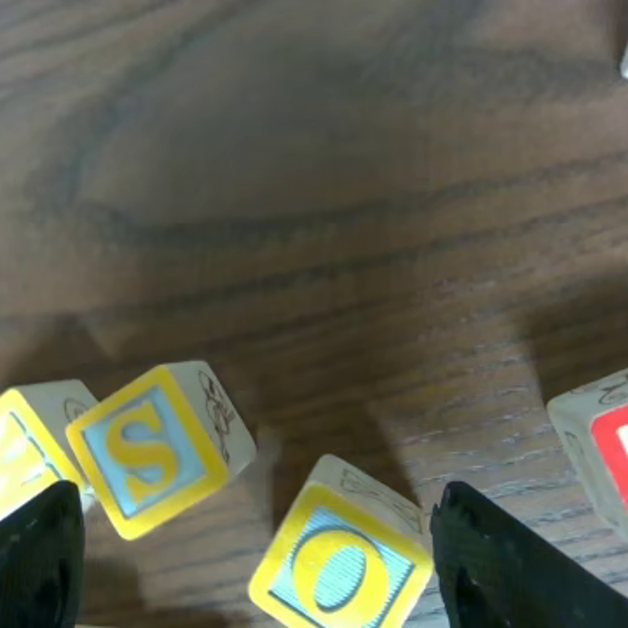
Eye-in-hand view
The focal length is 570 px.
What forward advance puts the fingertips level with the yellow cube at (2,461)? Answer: 3.4 cm
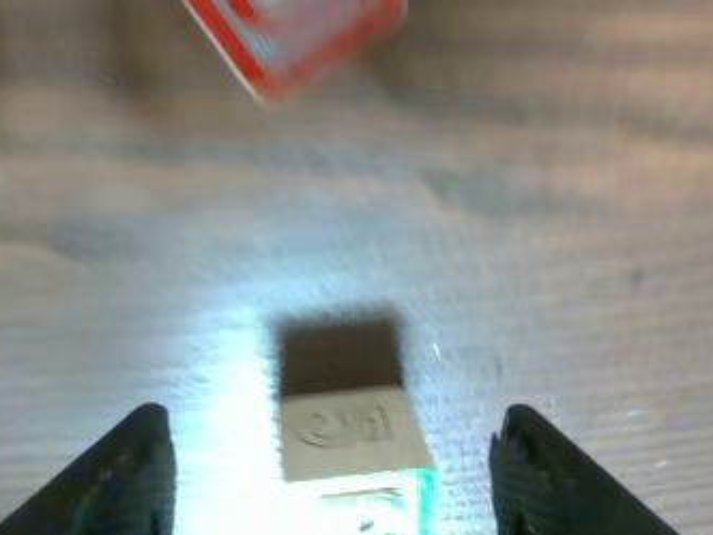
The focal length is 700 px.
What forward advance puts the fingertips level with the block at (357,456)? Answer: 3.1 cm
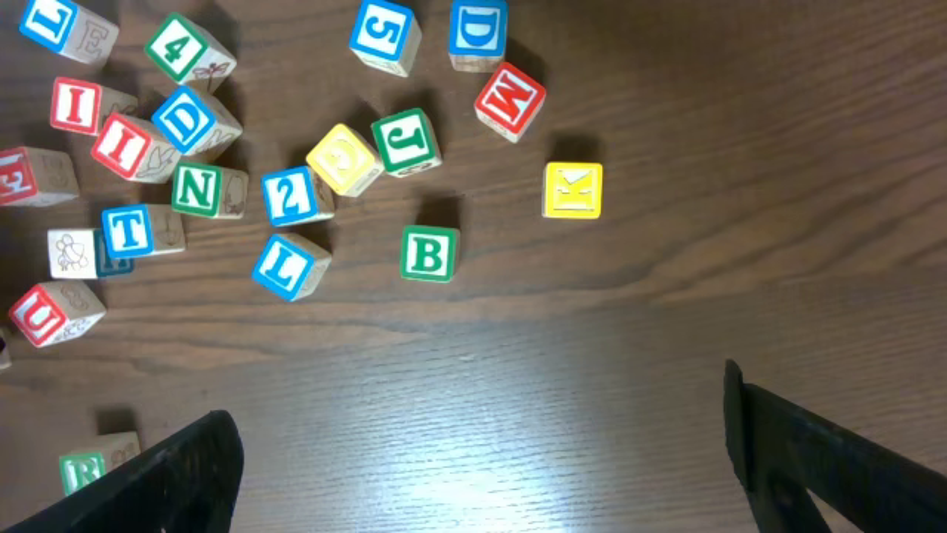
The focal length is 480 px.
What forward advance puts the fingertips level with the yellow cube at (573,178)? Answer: 18.9 cm
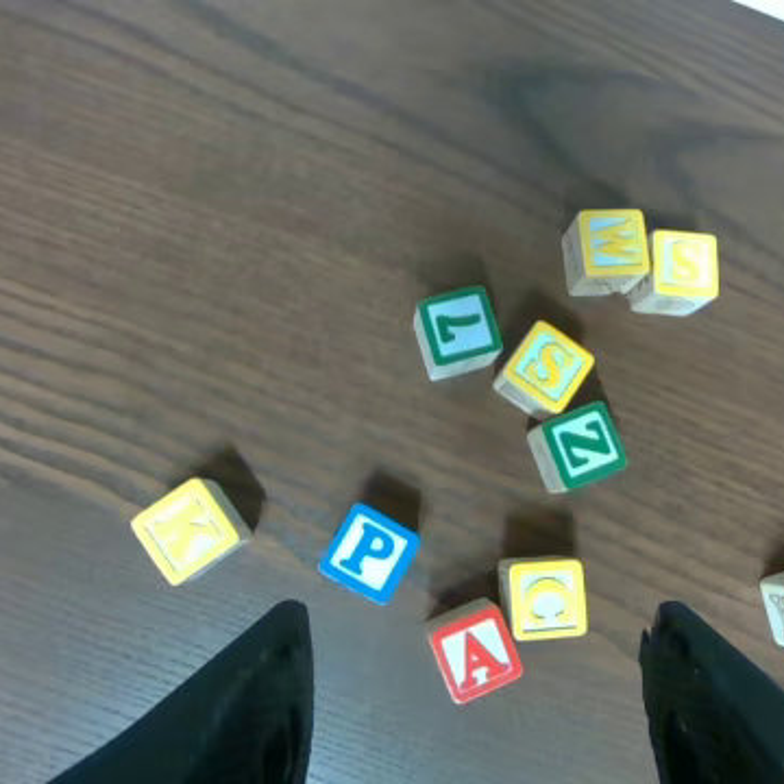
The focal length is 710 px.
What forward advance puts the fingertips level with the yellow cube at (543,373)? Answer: 20.0 cm
